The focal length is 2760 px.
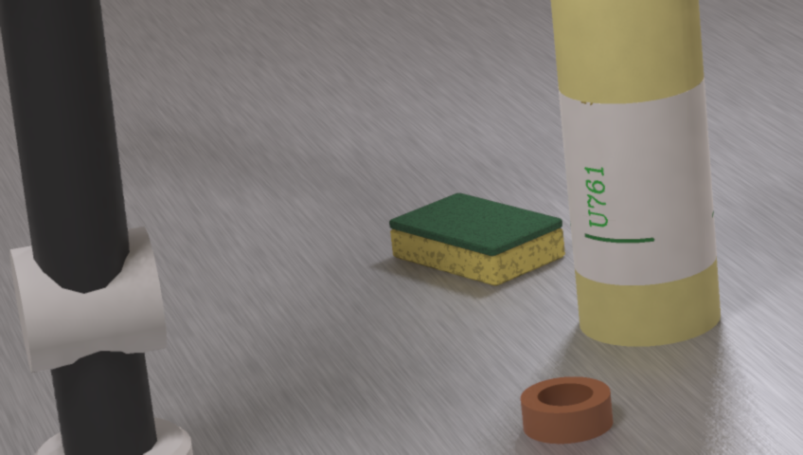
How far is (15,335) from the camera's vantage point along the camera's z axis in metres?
1.807

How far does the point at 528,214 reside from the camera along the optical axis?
184.1 cm

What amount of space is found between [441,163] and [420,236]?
0.218m

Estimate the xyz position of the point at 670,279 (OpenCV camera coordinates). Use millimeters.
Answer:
(163, 31, 1663)

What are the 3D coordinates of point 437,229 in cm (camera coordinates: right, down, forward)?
(2.4, 0.2, 183.2)

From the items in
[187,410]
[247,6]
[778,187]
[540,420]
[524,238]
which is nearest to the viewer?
[540,420]

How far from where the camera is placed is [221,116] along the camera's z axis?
2.223 m

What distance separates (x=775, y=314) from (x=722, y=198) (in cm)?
22.2

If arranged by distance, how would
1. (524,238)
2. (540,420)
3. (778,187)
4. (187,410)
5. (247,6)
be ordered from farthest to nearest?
1. (247,6)
2. (778,187)
3. (524,238)
4. (187,410)
5. (540,420)

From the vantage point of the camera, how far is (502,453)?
155.1 cm

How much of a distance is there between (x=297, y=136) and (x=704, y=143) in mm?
559

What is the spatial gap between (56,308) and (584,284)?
37.0 centimetres

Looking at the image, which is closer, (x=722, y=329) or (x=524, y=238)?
(x=722, y=329)

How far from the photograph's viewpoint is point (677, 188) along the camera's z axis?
1.647 metres

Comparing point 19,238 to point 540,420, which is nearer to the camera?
point 540,420

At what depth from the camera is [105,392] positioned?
149.2 cm

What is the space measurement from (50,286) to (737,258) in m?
0.526

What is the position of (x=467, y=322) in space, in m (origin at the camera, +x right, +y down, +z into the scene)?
(0.042, 0.060, 1.744)

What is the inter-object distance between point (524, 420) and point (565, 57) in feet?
0.733

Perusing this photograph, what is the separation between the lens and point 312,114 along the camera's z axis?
220.2cm

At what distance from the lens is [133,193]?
205.9 cm

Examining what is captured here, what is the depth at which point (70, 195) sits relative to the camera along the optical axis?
143.3 cm
